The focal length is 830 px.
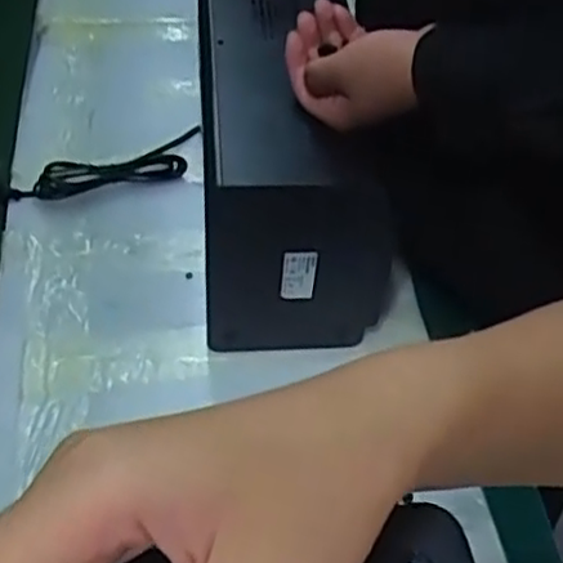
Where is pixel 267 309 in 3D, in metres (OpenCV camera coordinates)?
(-0.011, 0.023, 0.670)

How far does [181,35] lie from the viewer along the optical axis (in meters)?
0.962

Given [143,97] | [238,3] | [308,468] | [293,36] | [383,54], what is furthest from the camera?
[143,97]

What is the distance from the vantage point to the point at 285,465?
195mm

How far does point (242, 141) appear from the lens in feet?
1.946

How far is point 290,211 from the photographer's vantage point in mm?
583

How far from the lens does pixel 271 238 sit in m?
0.608

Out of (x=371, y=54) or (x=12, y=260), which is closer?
(x=371, y=54)

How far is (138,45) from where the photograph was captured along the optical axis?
97.6 cm

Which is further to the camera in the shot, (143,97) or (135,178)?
(143,97)

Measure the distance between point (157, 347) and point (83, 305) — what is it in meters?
0.081

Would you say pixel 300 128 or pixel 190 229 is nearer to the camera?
pixel 300 128

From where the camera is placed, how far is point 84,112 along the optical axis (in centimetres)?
91.2

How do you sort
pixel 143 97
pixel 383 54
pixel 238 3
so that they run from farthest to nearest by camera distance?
pixel 143 97 → pixel 238 3 → pixel 383 54

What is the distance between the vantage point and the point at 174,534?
7.39 inches

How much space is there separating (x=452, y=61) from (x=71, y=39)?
2.083 ft

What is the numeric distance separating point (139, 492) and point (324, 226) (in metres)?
0.428

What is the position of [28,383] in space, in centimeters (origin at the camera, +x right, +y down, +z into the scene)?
(-20.4, 8.2, 67.5)

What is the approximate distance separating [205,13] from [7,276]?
0.296m

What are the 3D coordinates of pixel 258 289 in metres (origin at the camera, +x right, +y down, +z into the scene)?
(-0.018, 0.006, 0.651)

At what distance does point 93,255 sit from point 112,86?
27.0cm

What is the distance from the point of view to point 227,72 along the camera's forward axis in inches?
25.32

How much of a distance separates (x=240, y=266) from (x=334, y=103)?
0.468ft
